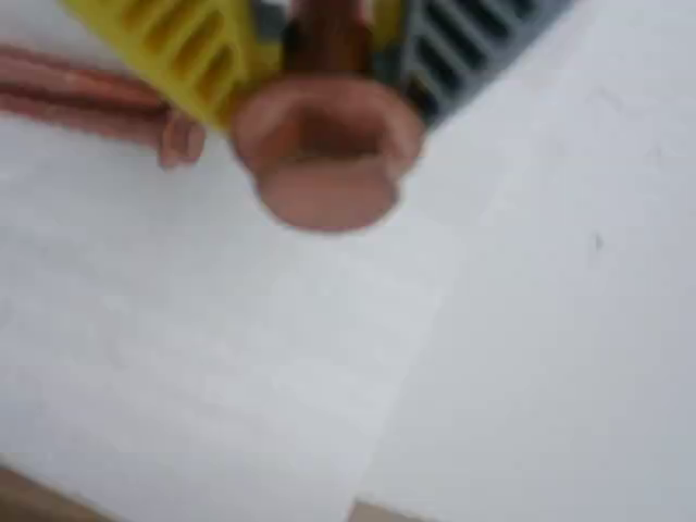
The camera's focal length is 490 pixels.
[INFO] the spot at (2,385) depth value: 19.1 cm
